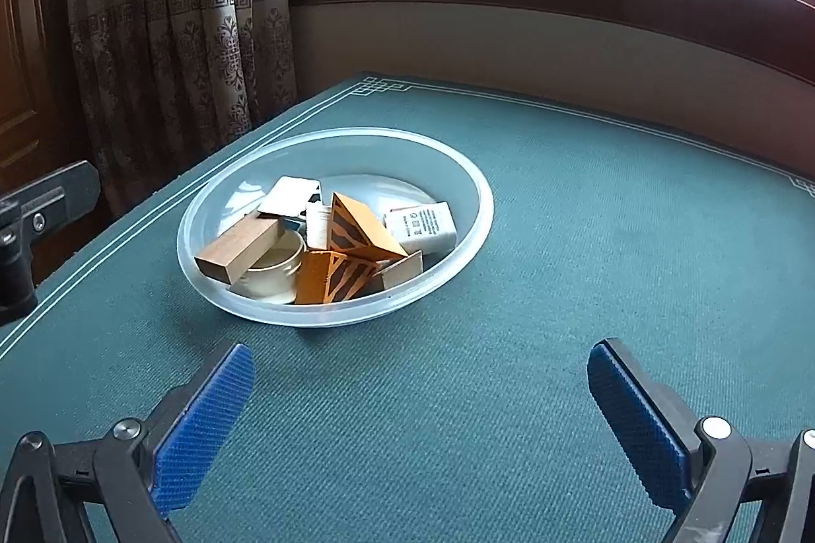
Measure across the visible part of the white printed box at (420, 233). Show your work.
True size ≈ 3.3 cm
Endpoints: (416, 205), (424, 255)
Apparent size = √((424 − 416)² + (255 − 205)²) = 51 px
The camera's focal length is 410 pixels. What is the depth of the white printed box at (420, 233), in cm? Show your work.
Distance from the camera = focal length × true size ÷ apparent size = 410 × 3.3 ÷ 51 = 26.5 cm
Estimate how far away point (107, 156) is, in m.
0.795
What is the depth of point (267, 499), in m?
0.141
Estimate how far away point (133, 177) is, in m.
0.841
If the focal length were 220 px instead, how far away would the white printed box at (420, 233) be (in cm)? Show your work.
Distance from the camera = focal length × true size ÷ apparent size = 220 × 3.3 ÷ 51 = 14.2 cm
